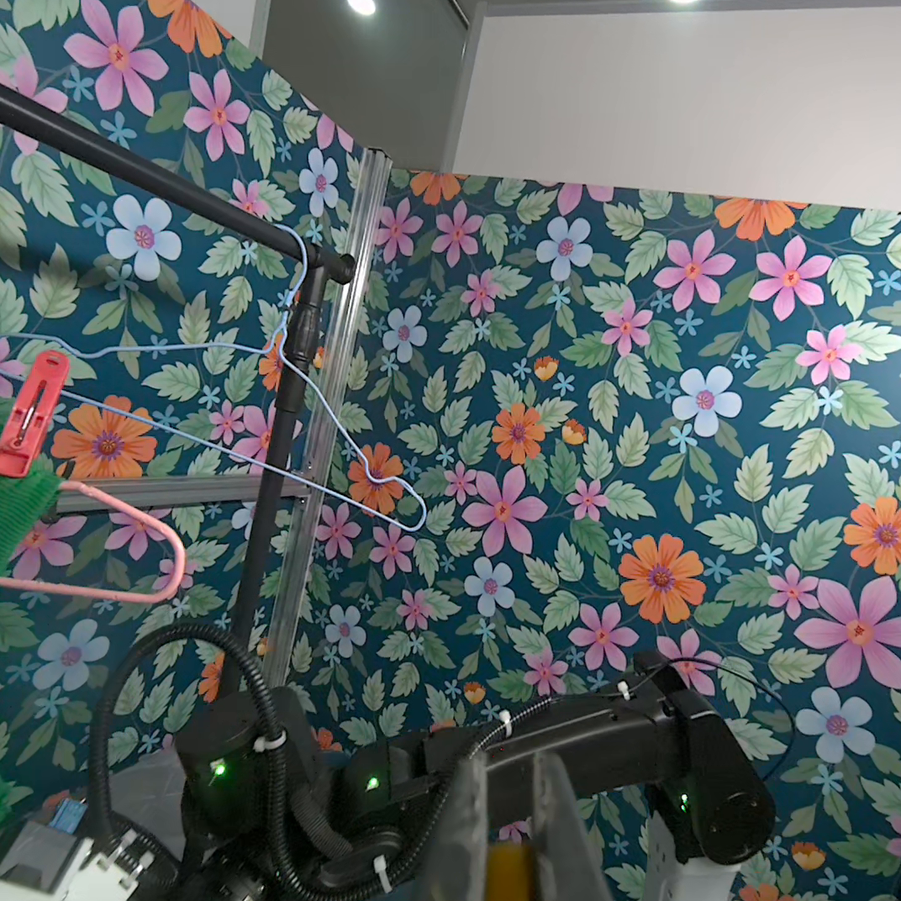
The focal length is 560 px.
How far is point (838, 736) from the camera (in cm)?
70.9
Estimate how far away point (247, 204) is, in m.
0.757
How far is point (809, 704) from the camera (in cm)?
72.1
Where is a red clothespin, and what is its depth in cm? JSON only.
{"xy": [28, 426], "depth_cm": 24.4}
